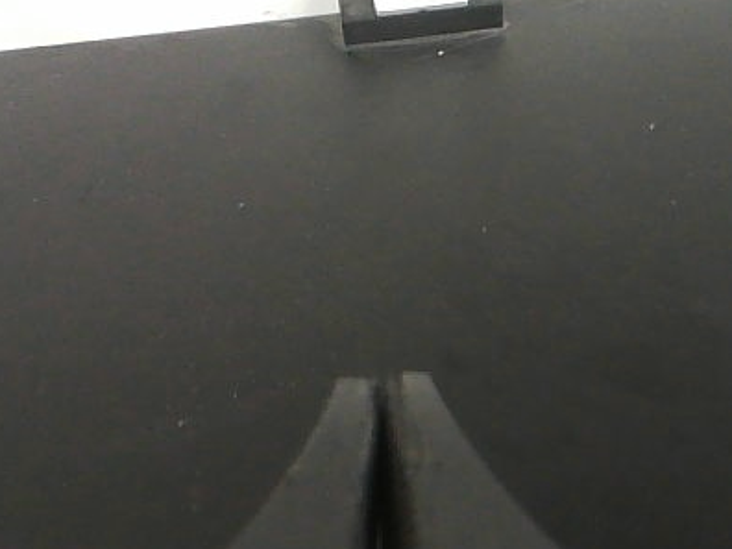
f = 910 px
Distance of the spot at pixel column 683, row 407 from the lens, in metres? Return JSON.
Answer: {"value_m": 0.415}
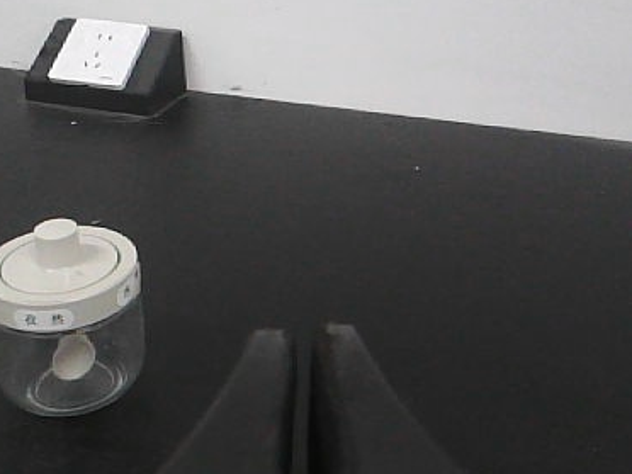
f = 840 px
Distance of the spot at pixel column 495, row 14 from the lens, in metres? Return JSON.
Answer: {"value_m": 0.789}
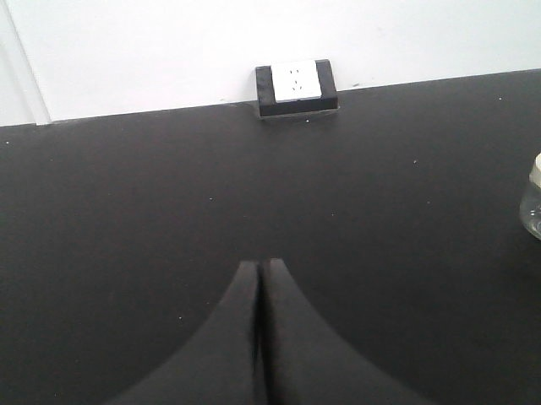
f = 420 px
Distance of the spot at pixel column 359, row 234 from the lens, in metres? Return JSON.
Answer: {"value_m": 0.470}
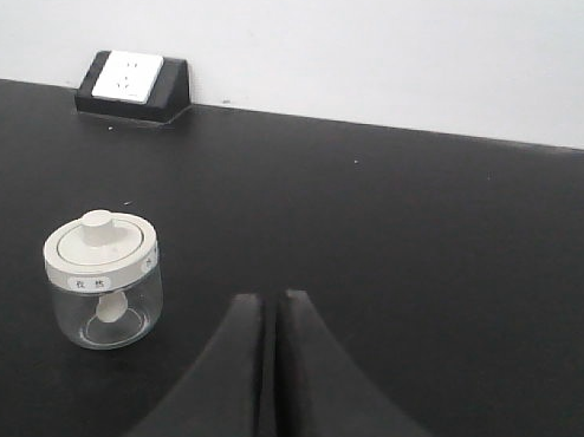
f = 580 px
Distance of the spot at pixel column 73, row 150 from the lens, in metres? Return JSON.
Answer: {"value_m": 0.738}
